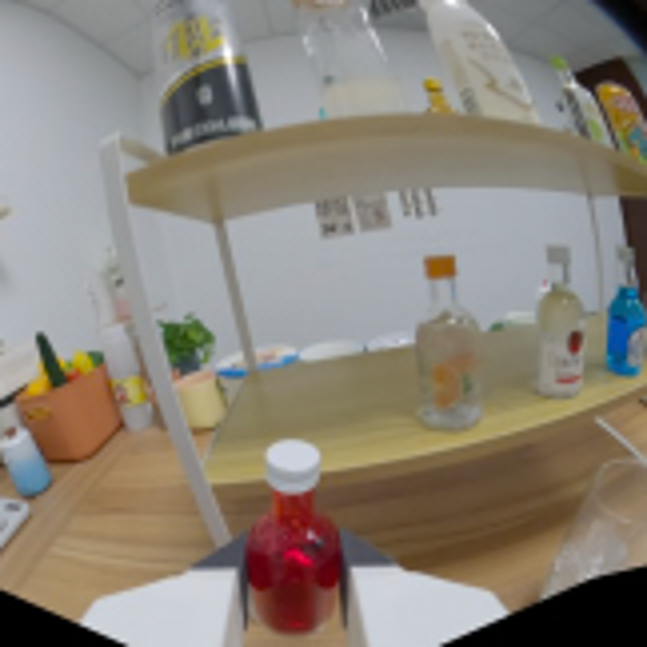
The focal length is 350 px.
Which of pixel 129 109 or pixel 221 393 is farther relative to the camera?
pixel 129 109

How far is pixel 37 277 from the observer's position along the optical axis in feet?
2.758

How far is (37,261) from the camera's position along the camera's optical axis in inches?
33.20

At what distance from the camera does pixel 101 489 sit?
1.353 feet

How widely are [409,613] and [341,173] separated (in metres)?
0.223

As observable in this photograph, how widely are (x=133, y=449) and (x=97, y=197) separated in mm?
1253

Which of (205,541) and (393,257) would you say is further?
(393,257)

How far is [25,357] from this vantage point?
550 millimetres

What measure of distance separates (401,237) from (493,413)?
185.9 centimetres

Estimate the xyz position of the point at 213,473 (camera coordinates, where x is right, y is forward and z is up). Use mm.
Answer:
(-62, 180, -86)

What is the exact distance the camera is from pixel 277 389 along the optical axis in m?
0.298

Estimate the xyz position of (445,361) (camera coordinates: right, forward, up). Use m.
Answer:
(0.064, 0.175, -0.018)

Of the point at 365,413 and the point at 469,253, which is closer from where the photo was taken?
the point at 365,413

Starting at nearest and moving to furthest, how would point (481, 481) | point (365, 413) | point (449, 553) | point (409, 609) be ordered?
point (409, 609) → point (365, 413) → point (449, 553) → point (481, 481)

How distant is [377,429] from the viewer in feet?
0.668

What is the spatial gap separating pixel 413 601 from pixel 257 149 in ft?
0.557

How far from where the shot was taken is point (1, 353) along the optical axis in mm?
541

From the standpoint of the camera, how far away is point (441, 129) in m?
0.138

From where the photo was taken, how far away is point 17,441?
37.8 centimetres

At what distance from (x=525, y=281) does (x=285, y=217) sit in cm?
155.7

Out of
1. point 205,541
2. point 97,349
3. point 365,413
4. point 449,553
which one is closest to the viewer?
point 365,413

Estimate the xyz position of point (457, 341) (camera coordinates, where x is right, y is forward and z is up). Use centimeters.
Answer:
(7.0, 17.3, -0.8)

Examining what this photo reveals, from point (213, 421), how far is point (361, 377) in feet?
1.277
